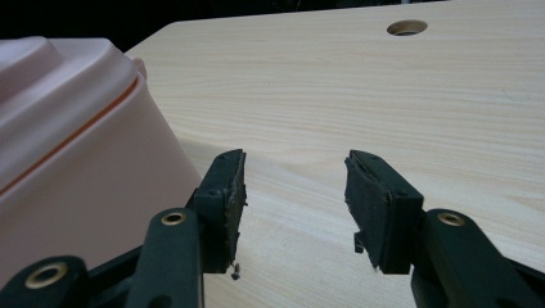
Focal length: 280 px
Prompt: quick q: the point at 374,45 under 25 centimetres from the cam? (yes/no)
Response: no

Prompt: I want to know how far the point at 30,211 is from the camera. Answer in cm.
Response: Close to 10.3 centimetres.

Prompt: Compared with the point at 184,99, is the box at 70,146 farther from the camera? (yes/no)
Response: no

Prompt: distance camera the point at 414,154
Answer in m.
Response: That's 0.225 metres.

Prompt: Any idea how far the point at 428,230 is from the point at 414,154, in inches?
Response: Just about 7.0 inches.

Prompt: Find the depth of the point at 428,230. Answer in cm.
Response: It's 6.6 centimetres away.

